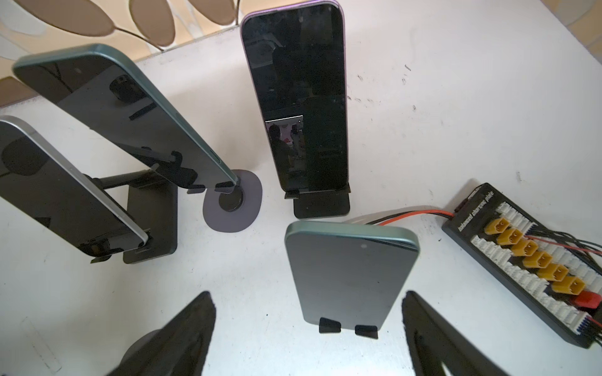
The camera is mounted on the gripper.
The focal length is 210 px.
Cutting away the image from the top down, is the purple phone at column 296, row 97 gone before the silver phone at column 59, row 195?
Answer:
Yes
Suppose both were swapped for identical balls at the same spots. Which ball would appear tinier, the silver phone at column 59, row 195 or the green phone at column 348, row 273?
Answer:
The silver phone
Annotating this image, I draw a line starting at the silver phone at column 59, row 195 and ending at the gripper. Does it head right or left?
Answer:
Right
Suppose something hits the silver phone at column 59, row 195 on the side opposite the green phone at column 348, row 273. Does the silver phone at column 59, row 195 move right or left in the image?
Answer:
Right
If the photo is trimmed a little at a time from the bottom, which of the green phone at column 348, row 273 or the purple phone at column 296, row 97 gets cut off first?
Answer:
The green phone
